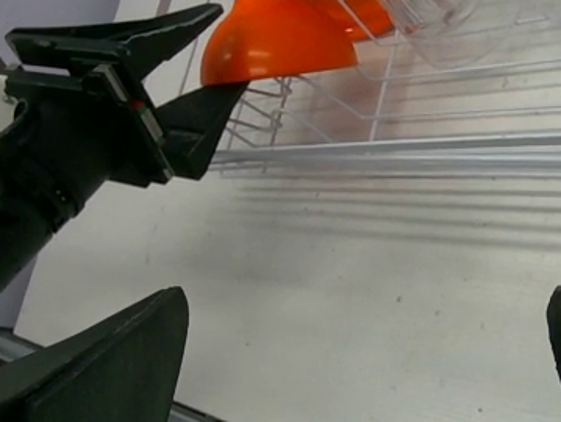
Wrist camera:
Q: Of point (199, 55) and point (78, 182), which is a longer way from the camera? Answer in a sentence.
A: Point (199, 55) sits farther back.
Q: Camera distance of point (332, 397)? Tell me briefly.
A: Around 0.416 m.
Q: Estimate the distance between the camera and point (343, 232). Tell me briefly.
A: Roughly 0.454 m from the viewpoint.
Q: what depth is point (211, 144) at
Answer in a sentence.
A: I'd say 0.390 m.
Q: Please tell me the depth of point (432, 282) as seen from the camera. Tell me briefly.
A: About 0.384 m.
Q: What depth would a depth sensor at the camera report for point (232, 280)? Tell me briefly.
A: 0.531 m, roughly.
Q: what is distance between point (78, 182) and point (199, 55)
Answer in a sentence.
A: It comes to 0.367 m.
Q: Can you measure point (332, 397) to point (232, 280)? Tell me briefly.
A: Looks like 0.153 m.
